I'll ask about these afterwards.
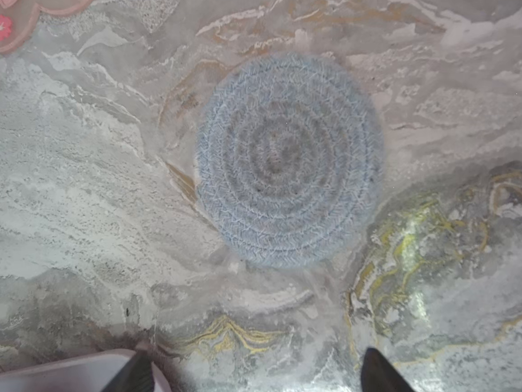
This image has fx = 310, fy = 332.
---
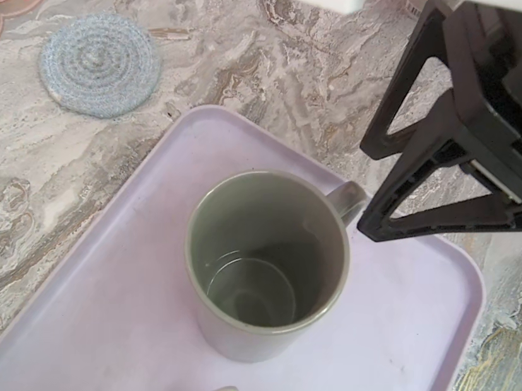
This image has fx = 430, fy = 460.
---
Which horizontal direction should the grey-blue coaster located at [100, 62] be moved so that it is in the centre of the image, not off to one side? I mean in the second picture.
Right

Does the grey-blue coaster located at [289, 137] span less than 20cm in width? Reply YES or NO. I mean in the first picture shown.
YES

